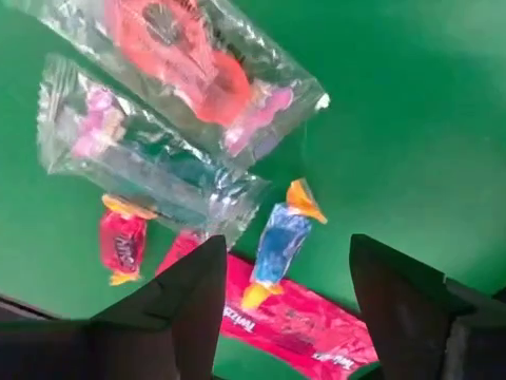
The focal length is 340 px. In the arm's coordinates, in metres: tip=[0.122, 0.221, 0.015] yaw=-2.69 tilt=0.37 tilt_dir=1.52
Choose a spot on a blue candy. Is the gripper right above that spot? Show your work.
Blue candy: at (280, 242)
Spot straight below the gripper: (301, 212)
Error right in the picture ≈ -0.007 m
Error up in the picture ≈ -0.013 m
Picture right, in the arm's axes = (cos(yaw), sin(yaw)) = (cos(-2.69), sin(-2.69)) = (-0.900, -0.436)
Picture up, in the arm's axes = (-sin(yaw), cos(yaw)) = (0.436, -0.900)
Move = error right · picture right + error up · picture up = -0.007 · (-0.900, -0.436) + (-0.013) · (0.436, -0.900) = (0.001, 0.015) m
New position = tip + move = (0.122, 0.221) + (0.001, 0.015) = (0.123, 0.236) m
Distance to move = √(0.001² + 0.015²) = 0.015 m
Lined up (within 0.02 m)? 0.015 < 0.02, so yes
